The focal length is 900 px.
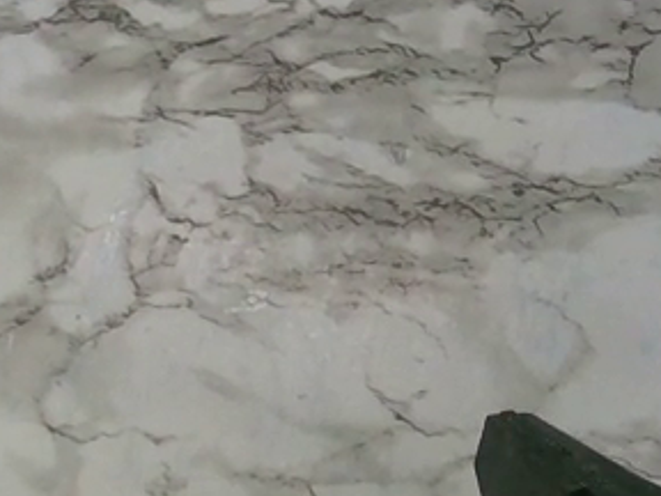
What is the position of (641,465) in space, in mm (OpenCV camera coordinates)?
(91, 64, 267)

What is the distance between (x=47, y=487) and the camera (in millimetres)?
321

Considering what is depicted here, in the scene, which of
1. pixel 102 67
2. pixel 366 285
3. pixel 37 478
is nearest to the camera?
pixel 366 285

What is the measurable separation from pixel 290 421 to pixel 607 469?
0.20 m

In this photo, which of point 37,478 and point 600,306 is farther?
point 37,478

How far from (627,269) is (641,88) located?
0.185ft

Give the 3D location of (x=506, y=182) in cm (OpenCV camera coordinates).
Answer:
(5.5, -2.0, 29.5)

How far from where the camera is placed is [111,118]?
0.34 meters

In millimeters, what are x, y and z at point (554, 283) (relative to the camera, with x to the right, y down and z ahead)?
(69, 11, 284)

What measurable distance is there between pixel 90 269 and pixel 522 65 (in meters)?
0.17

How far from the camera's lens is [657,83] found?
287 mm

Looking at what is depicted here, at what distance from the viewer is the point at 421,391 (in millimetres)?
289

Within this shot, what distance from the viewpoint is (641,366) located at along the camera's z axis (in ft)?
0.89

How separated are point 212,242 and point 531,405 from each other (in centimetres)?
12.3

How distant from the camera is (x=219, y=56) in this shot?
1.096 feet

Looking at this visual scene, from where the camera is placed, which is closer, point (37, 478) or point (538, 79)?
point (538, 79)

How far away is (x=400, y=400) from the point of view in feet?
0.95

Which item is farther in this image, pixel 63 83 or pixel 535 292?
pixel 63 83

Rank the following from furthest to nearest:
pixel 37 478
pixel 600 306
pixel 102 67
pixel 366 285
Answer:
pixel 102 67
pixel 37 478
pixel 366 285
pixel 600 306

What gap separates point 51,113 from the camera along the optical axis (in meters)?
0.35

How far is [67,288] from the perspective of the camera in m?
0.34

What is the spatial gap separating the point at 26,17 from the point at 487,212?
0.669 ft

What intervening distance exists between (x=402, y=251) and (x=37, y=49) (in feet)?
0.57
